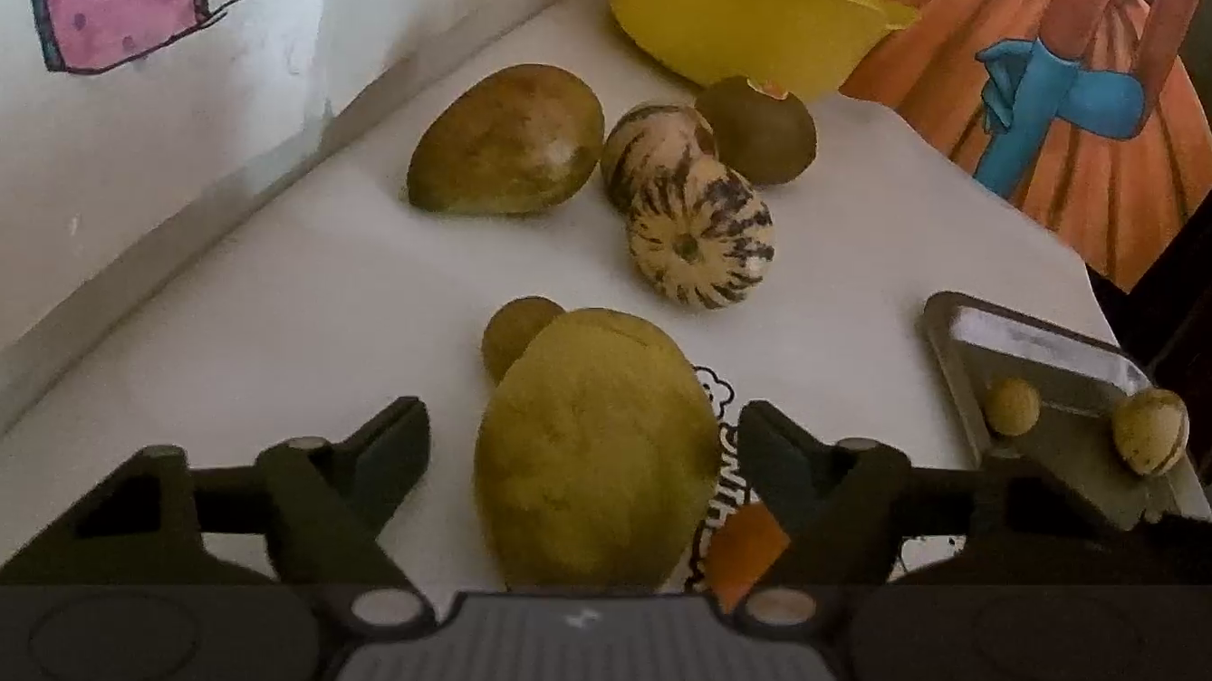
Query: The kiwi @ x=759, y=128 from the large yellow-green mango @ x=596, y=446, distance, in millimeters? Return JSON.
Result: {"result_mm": 224}
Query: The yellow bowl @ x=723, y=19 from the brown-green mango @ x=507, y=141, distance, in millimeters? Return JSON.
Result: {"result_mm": 186}
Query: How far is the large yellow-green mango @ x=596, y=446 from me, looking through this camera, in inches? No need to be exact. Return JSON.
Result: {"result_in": 5}
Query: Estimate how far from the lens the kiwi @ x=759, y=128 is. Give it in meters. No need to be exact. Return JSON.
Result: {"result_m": 0.31}
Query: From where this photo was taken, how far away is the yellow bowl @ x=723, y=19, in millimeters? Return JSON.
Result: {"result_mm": 341}
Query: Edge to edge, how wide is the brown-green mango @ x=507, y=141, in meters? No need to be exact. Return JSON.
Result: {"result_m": 0.06}
